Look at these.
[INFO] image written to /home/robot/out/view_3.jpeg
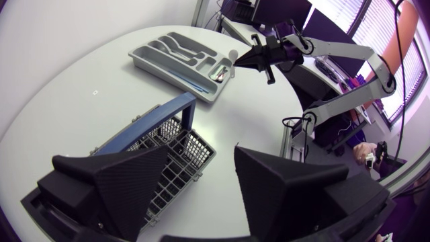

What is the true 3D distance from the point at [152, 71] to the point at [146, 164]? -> That's roughly 47.2cm.
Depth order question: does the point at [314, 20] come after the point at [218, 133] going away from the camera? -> Yes.
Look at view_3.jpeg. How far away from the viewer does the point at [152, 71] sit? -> Looks like 49.0cm.
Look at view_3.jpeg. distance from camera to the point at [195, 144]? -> Around 27.5cm.
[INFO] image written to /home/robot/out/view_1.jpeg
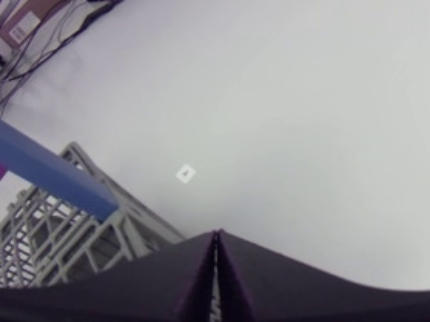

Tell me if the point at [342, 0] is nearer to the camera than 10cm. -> No.
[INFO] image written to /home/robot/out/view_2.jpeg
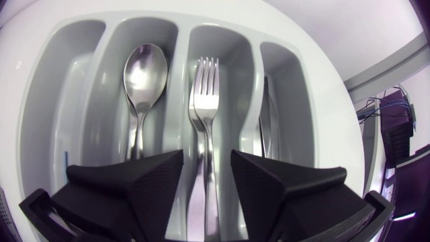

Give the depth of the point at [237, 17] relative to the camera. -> Roughly 22.0cm from the viewpoint.
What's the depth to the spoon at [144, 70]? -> It's about 12.5cm away.
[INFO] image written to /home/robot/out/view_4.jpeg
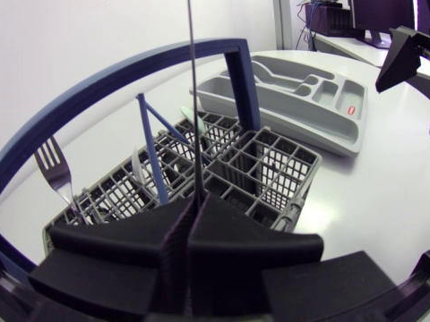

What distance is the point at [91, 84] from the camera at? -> Approximately 6.7cm.
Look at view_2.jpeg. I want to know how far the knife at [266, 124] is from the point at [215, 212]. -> roughly 10.8cm
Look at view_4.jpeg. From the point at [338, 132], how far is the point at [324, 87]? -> About 14.9cm.
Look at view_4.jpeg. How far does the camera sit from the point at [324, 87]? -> Estimated at 40.7cm.
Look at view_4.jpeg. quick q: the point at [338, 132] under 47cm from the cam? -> Yes.
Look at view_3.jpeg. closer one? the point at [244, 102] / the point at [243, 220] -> the point at [243, 220]
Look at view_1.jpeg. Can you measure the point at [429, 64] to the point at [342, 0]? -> I'd say 14.5cm.
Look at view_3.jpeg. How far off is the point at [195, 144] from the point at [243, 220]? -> approx 22.9cm
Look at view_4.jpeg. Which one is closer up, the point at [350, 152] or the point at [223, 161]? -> The point at [223, 161].
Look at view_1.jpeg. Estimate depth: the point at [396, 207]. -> 20.0cm.
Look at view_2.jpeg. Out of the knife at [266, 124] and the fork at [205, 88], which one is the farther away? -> That would be the knife.
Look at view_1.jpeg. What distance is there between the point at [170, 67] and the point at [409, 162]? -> That's roughly 32.6cm.
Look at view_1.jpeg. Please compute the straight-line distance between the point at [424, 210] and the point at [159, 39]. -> Somewhere around 44.8cm.
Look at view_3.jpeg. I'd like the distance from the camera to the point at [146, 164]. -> Roughly 7.6cm from the viewpoint.
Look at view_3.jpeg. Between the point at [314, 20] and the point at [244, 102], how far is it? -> Somewhere around 147.0cm.
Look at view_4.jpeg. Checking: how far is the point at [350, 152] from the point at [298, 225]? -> roughly 13.8cm
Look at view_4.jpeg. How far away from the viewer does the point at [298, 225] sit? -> 23.1cm, roughly.
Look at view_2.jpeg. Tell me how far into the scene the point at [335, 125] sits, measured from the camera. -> About 21.8cm from the camera.
